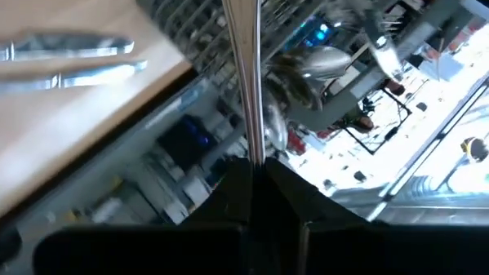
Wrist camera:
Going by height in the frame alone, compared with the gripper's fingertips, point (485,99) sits higher.
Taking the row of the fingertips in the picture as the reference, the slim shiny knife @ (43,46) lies above it.
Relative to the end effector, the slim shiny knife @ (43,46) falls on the left.
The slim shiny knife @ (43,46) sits 20.7 centimetres from the camera.
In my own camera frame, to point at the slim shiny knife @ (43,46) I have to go up.
